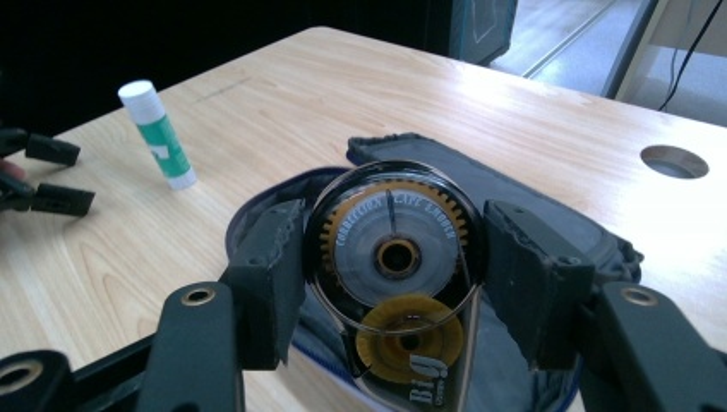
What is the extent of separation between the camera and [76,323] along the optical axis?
25.2 cm

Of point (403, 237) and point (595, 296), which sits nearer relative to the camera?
point (595, 296)

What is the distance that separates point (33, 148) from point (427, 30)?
1.080m

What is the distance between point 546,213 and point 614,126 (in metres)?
0.194

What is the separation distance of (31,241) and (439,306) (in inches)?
14.74

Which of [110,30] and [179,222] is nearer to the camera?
[179,222]

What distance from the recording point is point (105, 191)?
0.354 m

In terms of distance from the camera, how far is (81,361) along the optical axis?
23.3cm

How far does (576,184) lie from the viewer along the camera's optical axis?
316 millimetres

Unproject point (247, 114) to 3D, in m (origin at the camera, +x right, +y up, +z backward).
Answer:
(-0.137, 0.109, -0.443)

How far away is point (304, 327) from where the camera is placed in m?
0.216

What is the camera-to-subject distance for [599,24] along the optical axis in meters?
2.176

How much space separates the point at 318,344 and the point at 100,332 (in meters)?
0.156

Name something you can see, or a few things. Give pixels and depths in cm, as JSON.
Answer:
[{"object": "correction tape", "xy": [395, 258], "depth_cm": 9.0}]

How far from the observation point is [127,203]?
339 millimetres

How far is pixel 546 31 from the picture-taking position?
2161 millimetres

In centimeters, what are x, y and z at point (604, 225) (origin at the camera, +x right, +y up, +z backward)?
(18.3, -1.5, -28.1)

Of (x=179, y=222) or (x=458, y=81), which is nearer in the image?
(x=179, y=222)
